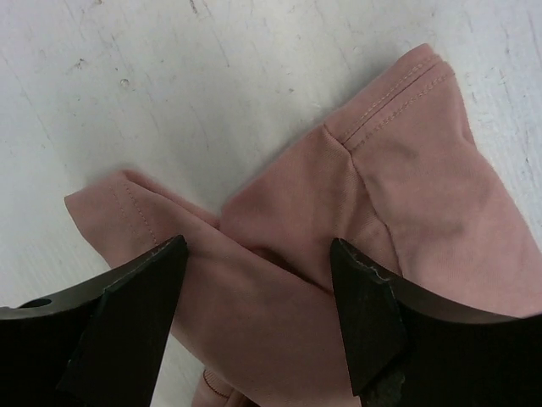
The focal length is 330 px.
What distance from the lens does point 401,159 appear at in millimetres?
132

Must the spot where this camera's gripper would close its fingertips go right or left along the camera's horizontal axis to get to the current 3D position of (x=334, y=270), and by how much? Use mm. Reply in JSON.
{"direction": "right", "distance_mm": 33}

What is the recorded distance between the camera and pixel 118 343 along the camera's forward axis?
84 millimetres

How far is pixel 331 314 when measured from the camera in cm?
14.4

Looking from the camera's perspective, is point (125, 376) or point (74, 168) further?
point (74, 168)

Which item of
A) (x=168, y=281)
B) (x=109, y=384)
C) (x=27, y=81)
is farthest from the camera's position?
(x=27, y=81)

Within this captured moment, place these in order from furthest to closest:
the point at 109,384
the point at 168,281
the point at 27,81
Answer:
1. the point at 27,81
2. the point at 168,281
3. the point at 109,384

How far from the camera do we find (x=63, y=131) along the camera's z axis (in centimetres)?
14.9

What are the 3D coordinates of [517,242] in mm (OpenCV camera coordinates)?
(102, 14, 135)

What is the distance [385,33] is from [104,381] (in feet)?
0.51

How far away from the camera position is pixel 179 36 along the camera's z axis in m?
0.14

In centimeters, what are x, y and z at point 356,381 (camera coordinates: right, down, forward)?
(2.8, 5.7, 10.8)

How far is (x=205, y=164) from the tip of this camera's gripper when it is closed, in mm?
43

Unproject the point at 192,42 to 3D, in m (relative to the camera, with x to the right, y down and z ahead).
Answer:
(-0.033, -0.070, 0.140)

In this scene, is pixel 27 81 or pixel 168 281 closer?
pixel 168 281

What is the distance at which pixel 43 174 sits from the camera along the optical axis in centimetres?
15.3

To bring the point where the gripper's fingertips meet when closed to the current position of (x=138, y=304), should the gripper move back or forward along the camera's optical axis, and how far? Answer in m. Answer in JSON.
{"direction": "back", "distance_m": 0.053}

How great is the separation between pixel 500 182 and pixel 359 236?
0.06 meters

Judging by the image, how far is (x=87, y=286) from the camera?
0.09 metres

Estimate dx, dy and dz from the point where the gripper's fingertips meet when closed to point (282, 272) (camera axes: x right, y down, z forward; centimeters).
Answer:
(1.1, 1.1, -0.5)

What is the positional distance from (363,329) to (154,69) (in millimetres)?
132

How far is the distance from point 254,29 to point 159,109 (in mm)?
53

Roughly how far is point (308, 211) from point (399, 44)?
3.12 inches

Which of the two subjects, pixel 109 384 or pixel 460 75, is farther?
pixel 460 75

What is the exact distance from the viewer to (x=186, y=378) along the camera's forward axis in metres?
0.17

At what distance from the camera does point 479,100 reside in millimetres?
140

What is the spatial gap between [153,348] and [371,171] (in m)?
0.10
